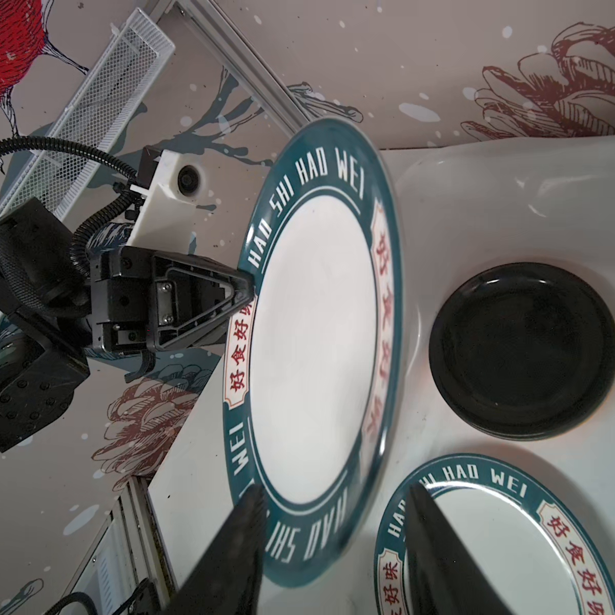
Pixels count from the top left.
How much more must the gripper move forward for its fingers to be level with the black plate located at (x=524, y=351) (mm)?
192 mm
does the gripper need to shift right to line up with the black plate
Answer yes or no.
Yes
